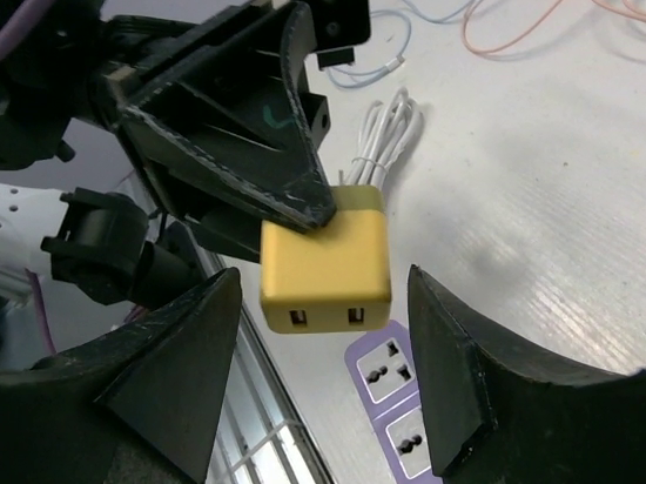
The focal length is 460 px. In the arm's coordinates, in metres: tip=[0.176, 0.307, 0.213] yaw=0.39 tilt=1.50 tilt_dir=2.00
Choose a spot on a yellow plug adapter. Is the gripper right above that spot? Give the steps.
Yellow plug adapter: at (324, 277)
Spot straight below the gripper: (321, 280)
Offset right in the image ≈ 0.007 m
Offset up in the image ≈ -0.005 m
Image right, in the arm's axes = (cos(yaw), sin(yaw)) = (cos(0.39), sin(0.39)) = (0.925, 0.380)
Image up, in the arm's axes = (-sin(yaw), cos(yaw)) = (-0.380, 0.925)
Move = offset right × image right + offset up × image up = 0.007 × (0.925, 0.380) + (-0.005) × (-0.380, 0.925) = (0.008, -0.002) m
Target = tip + move = (0.176, 0.307) + (0.008, -0.002) = (0.184, 0.305) m
Distance to move = √(0.008² + (-0.002)²) = 0.008 m
Lined up (within 0.02 m)? 0.008 < 0.02, so yes
